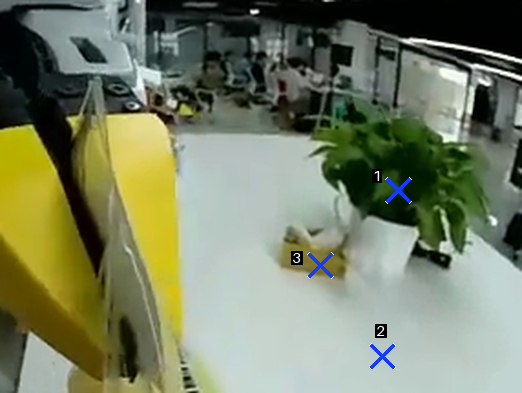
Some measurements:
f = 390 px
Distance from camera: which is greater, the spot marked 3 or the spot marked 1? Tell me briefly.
The spot marked 3 is more distant.
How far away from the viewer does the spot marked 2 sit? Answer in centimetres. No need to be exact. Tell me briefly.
54 cm from the camera.
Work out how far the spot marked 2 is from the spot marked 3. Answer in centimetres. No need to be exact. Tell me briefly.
23 cm
